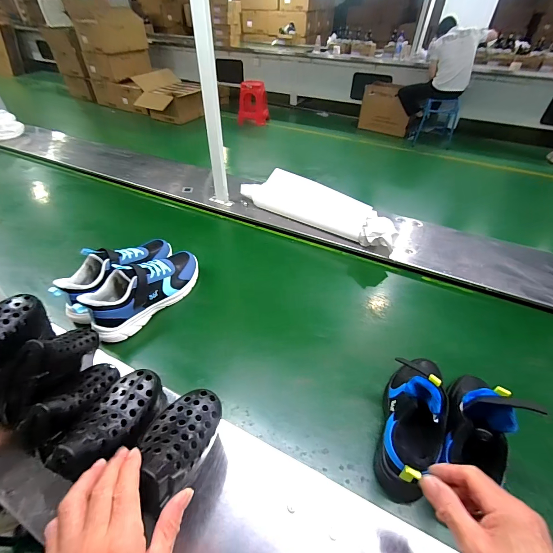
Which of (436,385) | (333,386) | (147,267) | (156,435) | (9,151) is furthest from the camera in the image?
(9,151)

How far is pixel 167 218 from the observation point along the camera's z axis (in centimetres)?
100.7

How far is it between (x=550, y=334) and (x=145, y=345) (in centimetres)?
91.6

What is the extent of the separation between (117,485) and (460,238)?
1015mm

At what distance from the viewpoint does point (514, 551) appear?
0.241 metres

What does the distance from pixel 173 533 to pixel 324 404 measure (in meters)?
0.353

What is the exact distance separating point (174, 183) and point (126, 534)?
43.83 inches

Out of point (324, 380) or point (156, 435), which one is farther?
point (324, 380)

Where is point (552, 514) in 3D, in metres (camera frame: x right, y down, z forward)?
(0.419, 0.362, 0.451)

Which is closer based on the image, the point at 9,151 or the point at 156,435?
the point at 156,435

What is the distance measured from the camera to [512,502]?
265mm

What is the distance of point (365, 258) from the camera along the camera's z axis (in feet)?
2.832

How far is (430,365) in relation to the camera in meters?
0.589

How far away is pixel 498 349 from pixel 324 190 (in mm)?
656

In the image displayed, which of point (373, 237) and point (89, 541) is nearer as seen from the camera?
point (89, 541)

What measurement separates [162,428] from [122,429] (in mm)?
53

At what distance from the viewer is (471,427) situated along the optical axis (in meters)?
0.433

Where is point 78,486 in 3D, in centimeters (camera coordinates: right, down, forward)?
(-18.9, 20.0, 28.3)

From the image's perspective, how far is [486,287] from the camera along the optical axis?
0.766m

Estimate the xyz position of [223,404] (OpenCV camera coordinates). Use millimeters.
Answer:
(-98, 236, 548)

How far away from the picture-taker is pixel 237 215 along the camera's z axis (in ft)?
3.337

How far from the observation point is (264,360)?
0.637 metres

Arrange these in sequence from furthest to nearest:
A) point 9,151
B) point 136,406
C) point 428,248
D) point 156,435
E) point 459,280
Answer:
1. point 9,151
2. point 428,248
3. point 459,280
4. point 136,406
5. point 156,435
